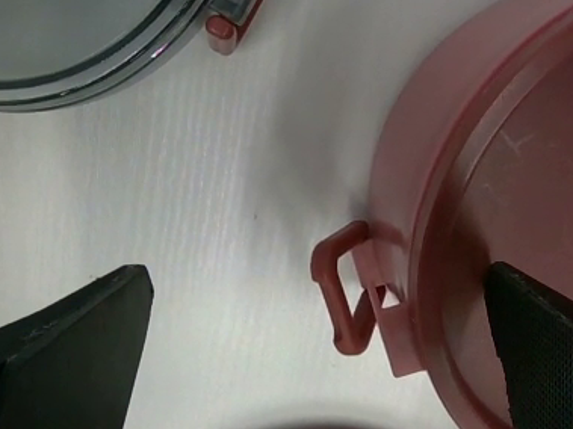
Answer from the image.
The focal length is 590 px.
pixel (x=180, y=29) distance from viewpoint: 15.2 cm
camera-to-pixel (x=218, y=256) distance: 21.0 cm
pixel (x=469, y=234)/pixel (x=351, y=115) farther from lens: Pixel (x=351, y=115)
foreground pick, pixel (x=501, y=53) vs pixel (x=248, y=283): Pixel (x=501, y=53)
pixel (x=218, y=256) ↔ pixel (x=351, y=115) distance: 6.7 cm
